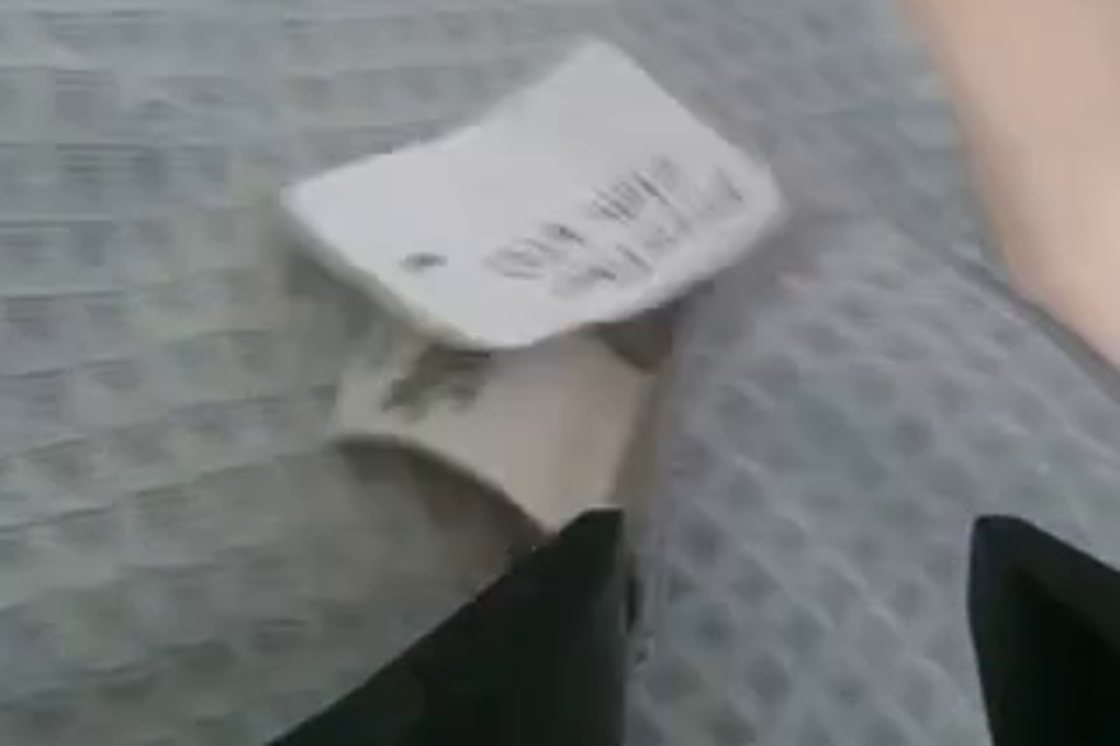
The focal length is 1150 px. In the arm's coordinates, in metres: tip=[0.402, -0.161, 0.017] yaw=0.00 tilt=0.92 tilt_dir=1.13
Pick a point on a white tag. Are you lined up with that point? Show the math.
White tag: at (537, 197)
Going straight down, the gripper lands at: (707, 616)
Gap right in the picture ≈ -0.020 m
Gap up in the picture ≈ 0.050 m
Picture right, in the arm's axes = (cos(yaw), sin(yaw)) = (cos(0.00), sin(0.00)) = (1.000, 0.000)
Picture up, in the arm's axes = (-sin(yaw), cos(yaw)) = (0.000, 1.000)
Move = gap right · picture right + gap up · picture up = -0.020 · (1.000, 0.000) + 0.050 · (0.000, 1.000) = (-0.020, 0.050) m
Target = tip + move = (0.402, -0.161) + (-0.020, 0.050) = (0.382, -0.111) m
Distance to move = √((-0.020)² + 0.050²) = 0.054 m
Lined up (within 0.02 m)? 0.054 ≥ 0.02, so no
